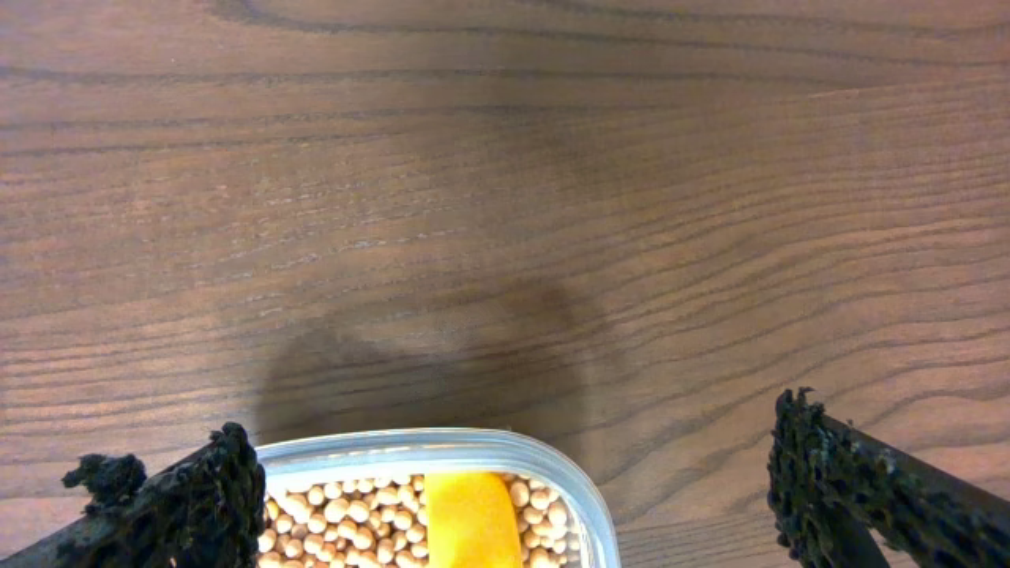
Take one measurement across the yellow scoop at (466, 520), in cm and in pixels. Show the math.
True size ≈ 2.8 cm
Edges: (430, 520), (515, 520)
Apparent size = 515 - 430 = 85 px
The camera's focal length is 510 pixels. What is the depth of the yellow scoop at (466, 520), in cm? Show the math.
Depth = focal length * true size / apparent size = 510 * 2.8 / 85 = 16.8 cm
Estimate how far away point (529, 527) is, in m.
0.178
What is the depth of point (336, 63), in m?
0.226
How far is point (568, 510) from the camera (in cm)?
17.2
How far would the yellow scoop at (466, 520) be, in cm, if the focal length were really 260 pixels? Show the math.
Depth = focal length * true size / apparent size = 260 * 2.8 / 85 = 8.6 cm
